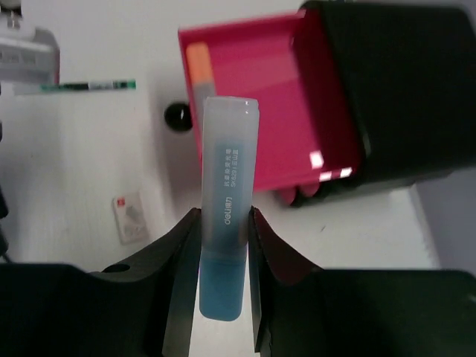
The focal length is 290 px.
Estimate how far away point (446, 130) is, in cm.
27.5
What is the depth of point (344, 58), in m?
0.263
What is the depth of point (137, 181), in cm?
36.8
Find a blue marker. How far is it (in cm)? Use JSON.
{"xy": [230, 118], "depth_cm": 12.4}
